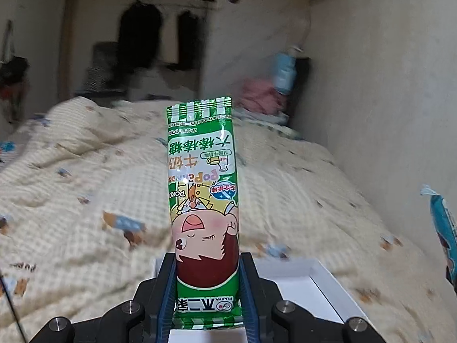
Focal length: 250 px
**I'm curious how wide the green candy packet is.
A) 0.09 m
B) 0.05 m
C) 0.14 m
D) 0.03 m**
D) 0.03 m

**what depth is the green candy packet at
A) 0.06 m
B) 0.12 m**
B) 0.12 m

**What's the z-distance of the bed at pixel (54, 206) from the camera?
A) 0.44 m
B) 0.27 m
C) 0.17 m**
A) 0.44 m

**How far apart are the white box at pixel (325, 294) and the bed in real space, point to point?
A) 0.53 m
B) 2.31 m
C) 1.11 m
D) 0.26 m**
A) 0.53 m

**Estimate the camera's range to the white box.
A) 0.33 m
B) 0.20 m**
A) 0.33 m

